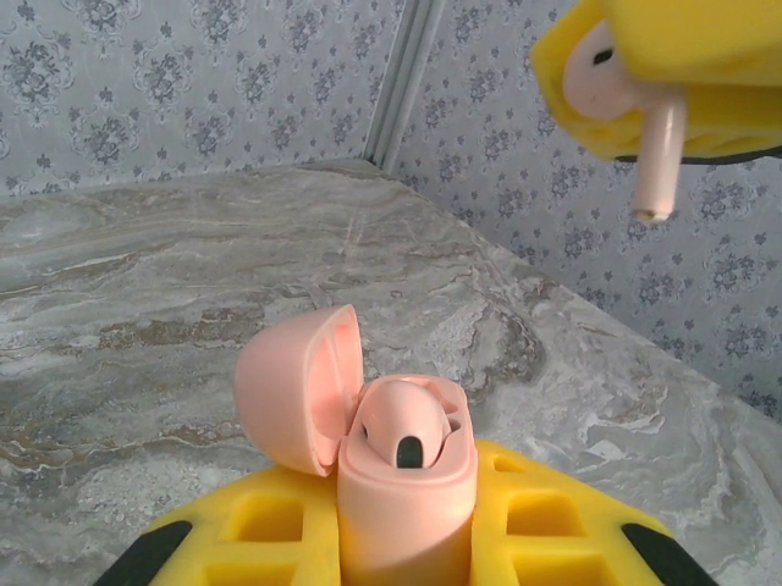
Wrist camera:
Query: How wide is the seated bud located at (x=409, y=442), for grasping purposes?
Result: 1.1 centimetres.
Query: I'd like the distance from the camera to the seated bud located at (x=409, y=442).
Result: 5.7 centimetres.
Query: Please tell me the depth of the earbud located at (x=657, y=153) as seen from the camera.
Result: 7.6 centimetres.
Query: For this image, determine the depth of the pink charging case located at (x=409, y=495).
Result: 5.3 centimetres.
